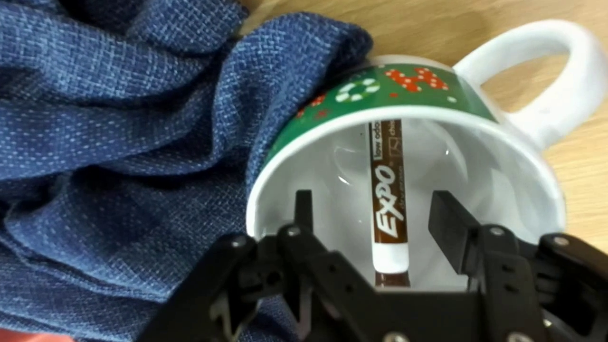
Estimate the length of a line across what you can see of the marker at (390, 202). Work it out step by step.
True span ≈ 1.5 cm
Edges: (372, 204), (405, 202)
Span in pixels = sqrt((405 - 372)^2 + (204 - 202)^2) = 33 px
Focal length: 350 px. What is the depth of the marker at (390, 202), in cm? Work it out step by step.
Depth = focal length * true span / span in pixels = 350 * 1.5 / 33 = 15.9 cm
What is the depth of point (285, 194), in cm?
16.6
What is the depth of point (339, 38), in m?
0.124
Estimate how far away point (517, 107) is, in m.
0.187
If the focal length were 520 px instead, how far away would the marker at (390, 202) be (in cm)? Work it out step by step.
Depth = focal length * true span / span in pixels = 520 * 1.5 / 33 = 23.6 cm
